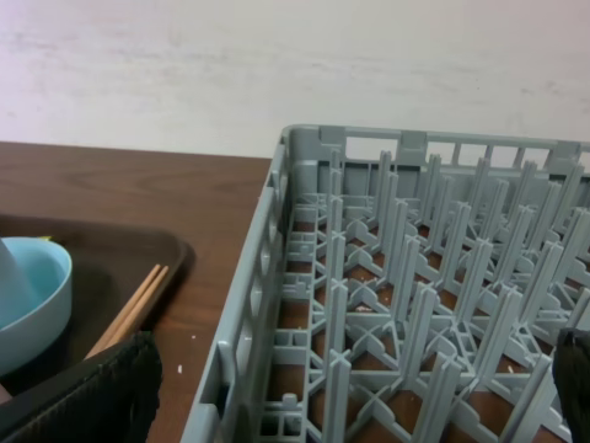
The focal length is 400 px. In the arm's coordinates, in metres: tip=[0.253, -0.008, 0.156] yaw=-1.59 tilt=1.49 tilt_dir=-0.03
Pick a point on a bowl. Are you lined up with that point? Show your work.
Bowl: pixel (16, 343)
Where the gripper would land if it went straight down: below the image
Offset right in the image ≈ -0.207 m
Offset up in the image ≈ 0.116 m
Image right, in the arm's axes = (cos(yaw), sin(yaw)) = (cos(-1.59), sin(-1.59)) = (-0.019, -1.000)
Image up, in the arm's axes = (-sin(yaw), cos(yaw)) = (1.000, -0.019)
Move = offset right × image right + offset up × image up = -0.207 × (-0.019, -1.000) + 0.116 × (1.000, -0.019) = (0.120, 0.205) m
New position = tip + move = (0.253, -0.008) + (0.120, 0.205) = (0.373, 0.197) m
Distance to move = √(0.120² + 0.205²) = 0.238 m
Lined up (within 0.02 m)? 0.238 ≥ 0.02, so no
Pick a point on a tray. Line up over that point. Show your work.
Tray: pixel (114, 251)
Where the gripper would land if it went straight down: below the image
Offset right in the image ≈ -0.220 m
Offset up in the image ≈ 0.254 m
Image right, in the arm's axes = (cos(yaw), sin(yaw)) = (cos(-1.59), sin(-1.59)) = (-0.019, -1.000)
Image up, in the arm's axes = (-sin(yaw), cos(yaw)) = (1.000, -0.019)
Move = offset right × image right + offset up × image up = -0.220 × (-0.019, -1.000) + 0.254 × (1.000, -0.019) = (0.258, 0.215) m
New position = tip + move = (0.253, -0.008) + (0.258, 0.215) = (0.511, 0.207) m
Distance to move = √(0.258² + 0.215²) = 0.336 m
Lined up to begin with (within 0.02 m)? 0.336 ≥ 0.02, so no
